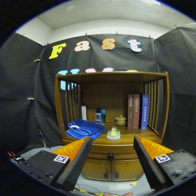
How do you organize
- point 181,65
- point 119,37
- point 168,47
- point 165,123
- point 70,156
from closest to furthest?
point 70,156
point 165,123
point 181,65
point 168,47
point 119,37

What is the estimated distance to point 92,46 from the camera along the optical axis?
3.553ft

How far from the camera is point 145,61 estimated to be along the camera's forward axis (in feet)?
3.25

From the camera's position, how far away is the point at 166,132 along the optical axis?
0.75 meters

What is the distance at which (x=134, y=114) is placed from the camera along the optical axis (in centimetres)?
51.3

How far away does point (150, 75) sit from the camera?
0.36 m

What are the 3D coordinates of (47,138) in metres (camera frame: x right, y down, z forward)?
(-0.881, 0.748, 1.163)

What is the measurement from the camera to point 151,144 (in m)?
0.09

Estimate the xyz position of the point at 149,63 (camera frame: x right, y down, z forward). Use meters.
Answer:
(0.671, -0.560, 0.983)

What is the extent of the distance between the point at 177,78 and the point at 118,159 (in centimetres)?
102.0

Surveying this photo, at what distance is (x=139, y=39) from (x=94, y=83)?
46.75 inches

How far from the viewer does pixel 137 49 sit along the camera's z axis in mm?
1010

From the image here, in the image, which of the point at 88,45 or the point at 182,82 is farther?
the point at 88,45

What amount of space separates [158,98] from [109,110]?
1.294 feet

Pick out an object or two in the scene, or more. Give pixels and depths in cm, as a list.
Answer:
- small pale dish (113, 134): 41.0 cm
- folded blue towel (84, 128): 45.4 cm
- worktop (127, 137): 41.8 cm
- wooden cabinet (111, 114): 70.2 cm
- lidded cup (121, 120): 59.8 cm
- closed drawer (111, 153): 35.7 cm

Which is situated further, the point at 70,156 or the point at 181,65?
the point at 181,65

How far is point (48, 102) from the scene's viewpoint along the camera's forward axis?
1146mm

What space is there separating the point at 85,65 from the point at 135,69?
0.64 m
